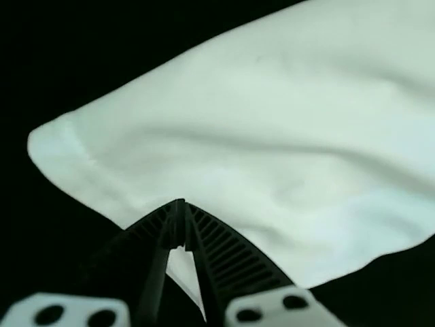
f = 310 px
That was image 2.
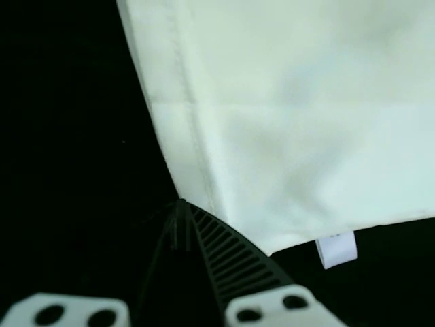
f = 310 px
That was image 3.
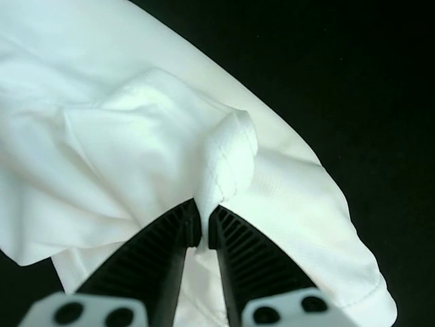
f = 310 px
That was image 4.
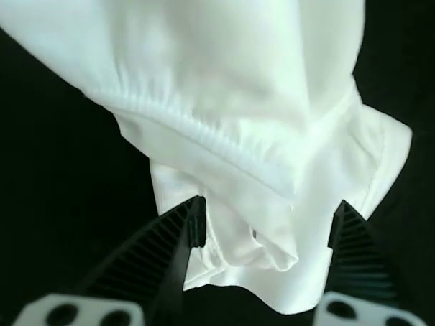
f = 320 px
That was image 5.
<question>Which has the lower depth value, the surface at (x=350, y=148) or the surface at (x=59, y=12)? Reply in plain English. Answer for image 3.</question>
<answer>Of the two, the surface at (x=350, y=148) and the surface at (x=59, y=12), the one nearest the camera is the surface at (x=59, y=12).</answer>
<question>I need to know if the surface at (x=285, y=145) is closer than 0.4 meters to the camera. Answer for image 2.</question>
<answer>Yes.</answer>
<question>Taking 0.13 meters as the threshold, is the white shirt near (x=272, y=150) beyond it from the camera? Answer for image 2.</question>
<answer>Yes.</answer>
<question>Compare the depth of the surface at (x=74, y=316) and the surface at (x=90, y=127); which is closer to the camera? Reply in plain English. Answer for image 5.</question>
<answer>Looking at the surface at (x=74, y=316) and the surface at (x=90, y=127), what sits nearer the lens is the surface at (x=74, y=316).</answer>
